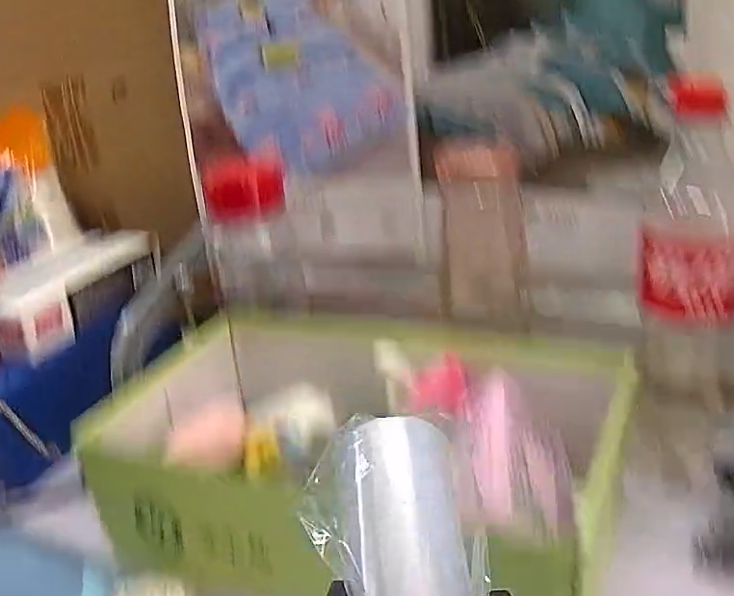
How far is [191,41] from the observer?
1.882ft

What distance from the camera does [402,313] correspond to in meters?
0.523

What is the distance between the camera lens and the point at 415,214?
1.843 ft

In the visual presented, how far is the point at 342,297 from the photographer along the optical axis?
53.8cm

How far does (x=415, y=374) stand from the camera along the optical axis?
1.435 feet

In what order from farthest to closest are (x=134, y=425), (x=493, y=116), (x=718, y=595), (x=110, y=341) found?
(x=110, y=341), (x=493, y=116), (x=134, y=425), (x=718, y=595)

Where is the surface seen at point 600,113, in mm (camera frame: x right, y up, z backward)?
(161, 135, -480)

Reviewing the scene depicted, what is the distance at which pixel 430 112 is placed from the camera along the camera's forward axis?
1.731 feet

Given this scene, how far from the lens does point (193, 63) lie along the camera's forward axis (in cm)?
58.0

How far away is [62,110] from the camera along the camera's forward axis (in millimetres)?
680

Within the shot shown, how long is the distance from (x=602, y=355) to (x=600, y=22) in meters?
0.235

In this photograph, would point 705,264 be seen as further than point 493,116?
No

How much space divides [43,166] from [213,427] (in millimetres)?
396

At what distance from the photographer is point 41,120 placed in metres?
0.661

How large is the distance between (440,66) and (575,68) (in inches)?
3.84

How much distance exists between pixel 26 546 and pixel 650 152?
20.52 inches

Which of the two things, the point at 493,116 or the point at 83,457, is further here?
the point at 493,116

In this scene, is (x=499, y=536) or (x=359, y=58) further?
(x=359, y=58)

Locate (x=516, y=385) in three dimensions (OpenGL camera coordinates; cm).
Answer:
(8.8, -5.1, -41.6)

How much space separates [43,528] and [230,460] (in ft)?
0.515

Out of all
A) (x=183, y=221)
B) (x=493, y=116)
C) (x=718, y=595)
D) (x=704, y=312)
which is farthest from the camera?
(x=183, y=221)

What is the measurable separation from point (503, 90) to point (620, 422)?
0.271 m

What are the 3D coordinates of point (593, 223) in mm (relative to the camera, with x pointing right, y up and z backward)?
(165, 58, -511)
